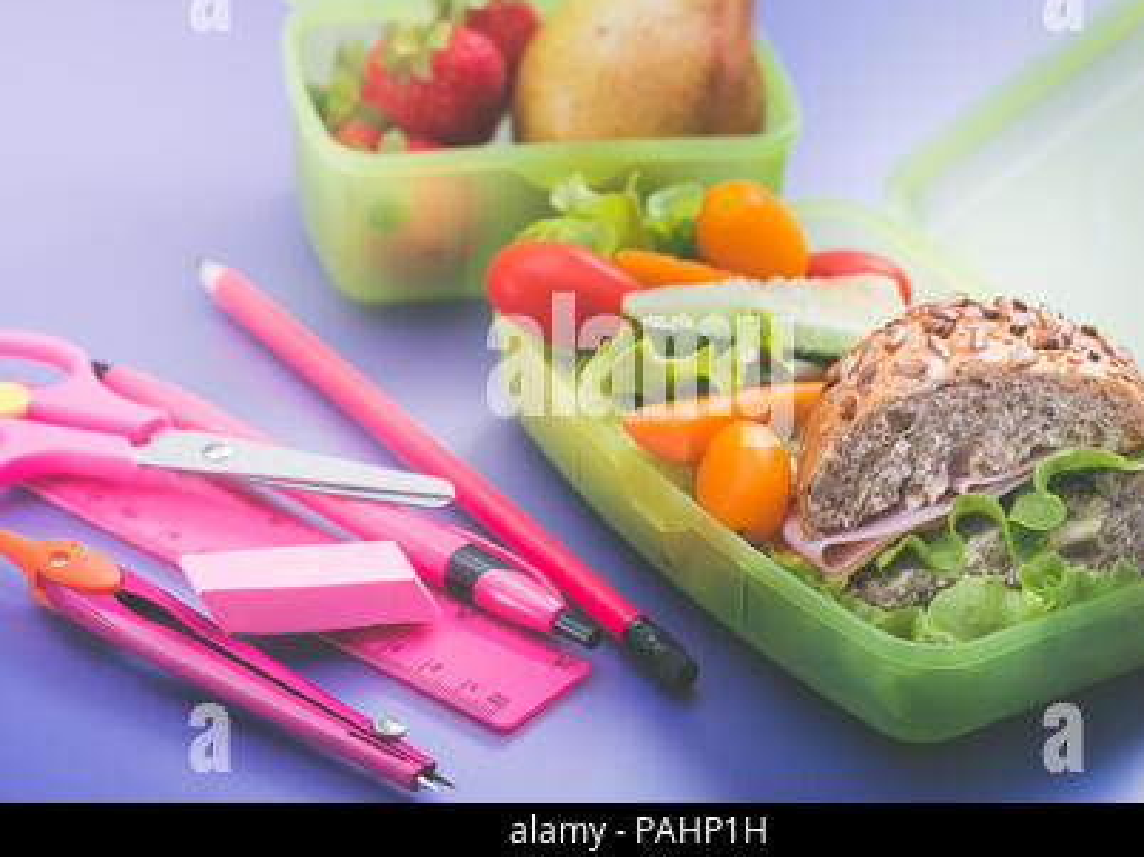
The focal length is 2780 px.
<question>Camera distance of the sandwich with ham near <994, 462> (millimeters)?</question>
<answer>605 mm</answer>
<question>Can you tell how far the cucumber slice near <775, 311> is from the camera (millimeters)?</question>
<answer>657 mm</answer>
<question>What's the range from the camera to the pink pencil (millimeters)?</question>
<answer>662 mm</answer>
